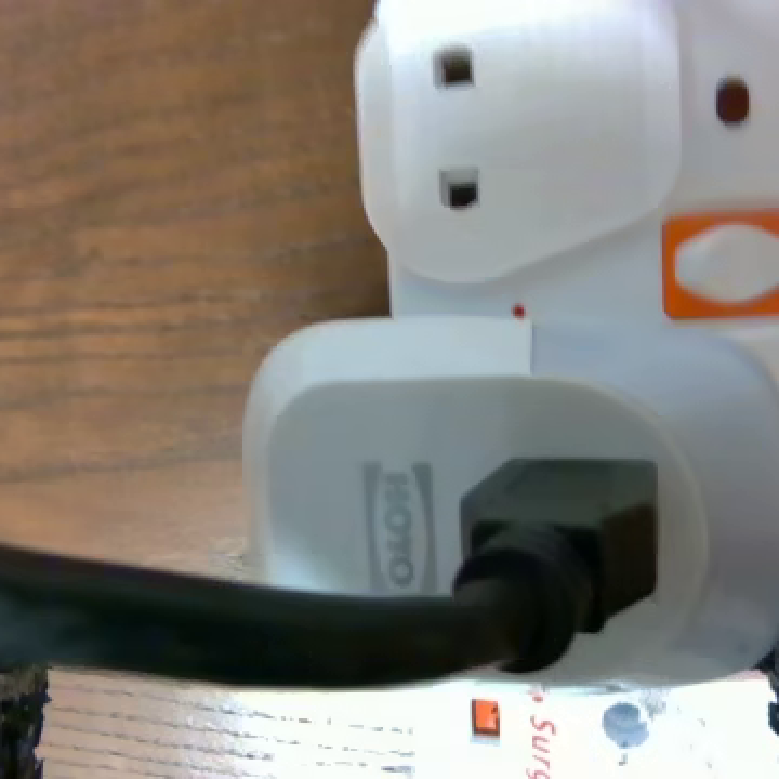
Query: How much should the end effector move right or left, up or down, and forward or back to get to the white plug at 397,403 in inches? Answer in a sentence.
Result: The move is 0.1 in right, 1.3 in up and 0.2 in forward.
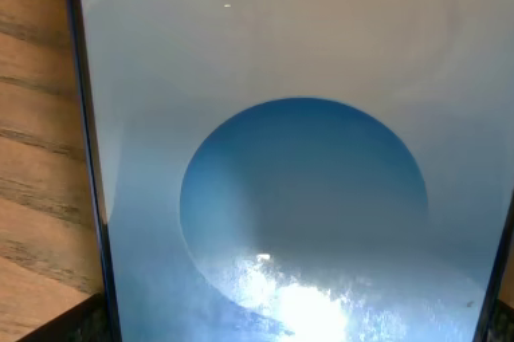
Query: How much should the end effector move right or left, up or down, and forward or back to get to the phone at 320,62 in inches? Answer in a sentence.
Result: The move is 0.2 in right, 2.2 in up and 0.1 in back.
